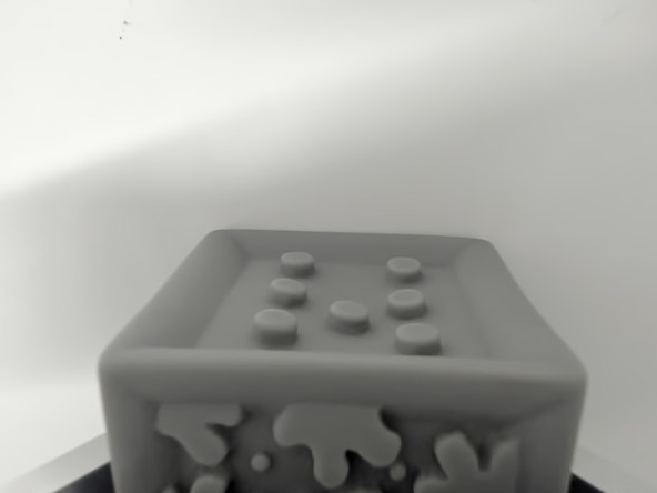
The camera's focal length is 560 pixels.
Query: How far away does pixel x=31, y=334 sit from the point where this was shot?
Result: approx. 120 mm
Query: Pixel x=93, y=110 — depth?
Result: approx. 106 mm
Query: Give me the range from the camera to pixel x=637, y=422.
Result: approx. 121 mm
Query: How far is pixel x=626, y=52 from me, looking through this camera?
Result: approx. 100 mm
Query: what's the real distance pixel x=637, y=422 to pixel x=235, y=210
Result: approx. 97 mm
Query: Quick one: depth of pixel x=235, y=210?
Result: approx. 111 mm
